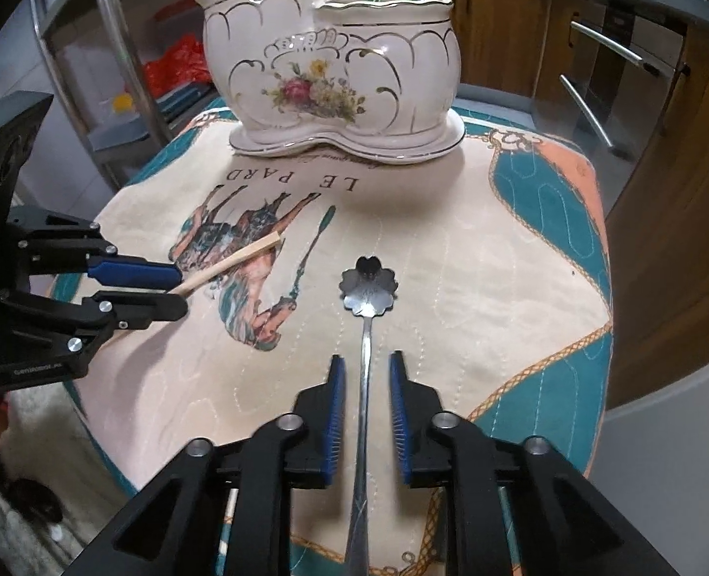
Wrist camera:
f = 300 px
| the spot at (560,373) depth (from camera) (inches) | 4.4 |
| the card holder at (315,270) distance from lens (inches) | no card holder visible |
| pixel of the white floral ceramic utensil holder | (329,64) |
| small round table in view | yes |
